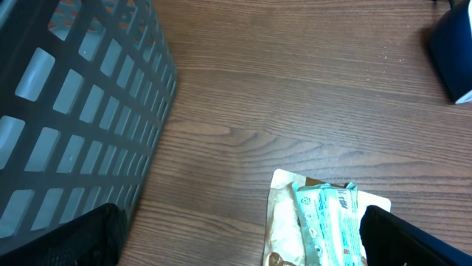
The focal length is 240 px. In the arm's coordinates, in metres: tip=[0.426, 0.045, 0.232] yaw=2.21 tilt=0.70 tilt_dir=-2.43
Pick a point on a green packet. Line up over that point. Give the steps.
Green packet: pixel (327, 202)
Going straight down, the gripper lands at: (246, 200)
Gap right in the image: about 0.097 m
Gap up in the image: about -0.001 m
Image right, in the arm's axes = (cos(yaw), sin(yaw)) = (cos(2.21), sin(2.21)) = (-0.597, 0.803)
Image up, in the arm's axes = (-sin(yaw), cos(yaw)) = (-0.803, -0.597)
Move = gap right * image right + gap up * image up = 0.097 * (-0.597, 0.803) + (-0.001) * (-0.803, -0.597) = (-0.057, 0.078) m
Goal = tip + move = (0.426, 0.045) + (-0.057, 0.078) = (0.369, 0.123) m
Length of the move = sqrt((-0.057)^2 + 0.078^2) = 0.097 m
Lined up before the move (within 0.02 m)? 0.097 >= 0.02, so no
